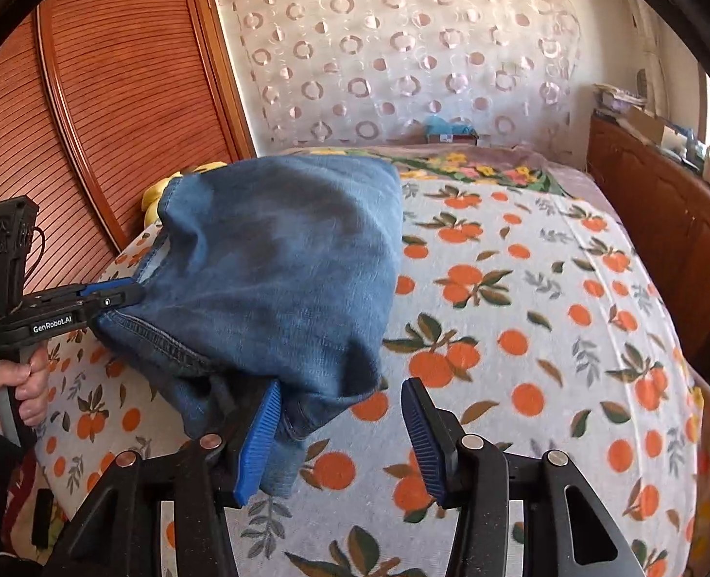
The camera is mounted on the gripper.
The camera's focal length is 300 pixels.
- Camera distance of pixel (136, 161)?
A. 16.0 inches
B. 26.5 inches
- B
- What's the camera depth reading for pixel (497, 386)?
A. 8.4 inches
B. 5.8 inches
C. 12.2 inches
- A
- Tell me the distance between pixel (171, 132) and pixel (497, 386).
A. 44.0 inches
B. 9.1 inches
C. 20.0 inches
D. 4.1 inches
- A
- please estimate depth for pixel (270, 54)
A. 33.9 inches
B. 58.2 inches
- B
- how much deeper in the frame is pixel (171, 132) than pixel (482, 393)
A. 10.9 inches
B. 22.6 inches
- B
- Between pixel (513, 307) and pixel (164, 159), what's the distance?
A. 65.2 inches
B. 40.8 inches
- B
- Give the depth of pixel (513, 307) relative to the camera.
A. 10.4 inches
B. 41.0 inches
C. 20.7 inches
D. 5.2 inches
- A
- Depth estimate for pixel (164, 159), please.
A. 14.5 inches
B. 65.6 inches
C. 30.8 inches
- C
